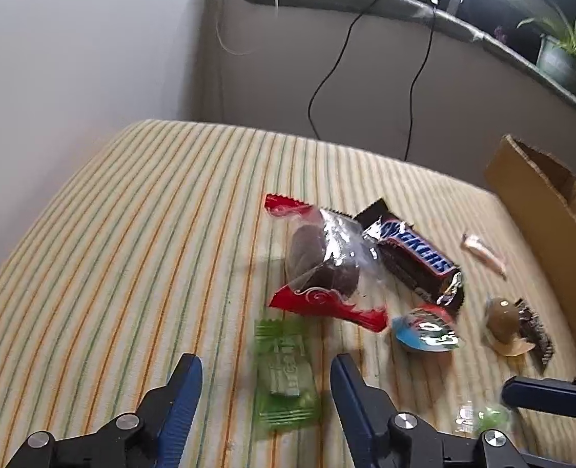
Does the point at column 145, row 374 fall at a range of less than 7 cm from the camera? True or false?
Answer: false
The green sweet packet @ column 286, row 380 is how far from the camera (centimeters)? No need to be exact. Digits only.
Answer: 12
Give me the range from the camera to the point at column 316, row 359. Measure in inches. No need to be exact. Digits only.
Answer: 5
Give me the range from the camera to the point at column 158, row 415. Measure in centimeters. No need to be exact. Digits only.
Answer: 7
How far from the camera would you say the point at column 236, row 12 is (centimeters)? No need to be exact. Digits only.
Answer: 45
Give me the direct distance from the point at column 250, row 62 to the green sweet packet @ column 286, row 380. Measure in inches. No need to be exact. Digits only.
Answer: 21
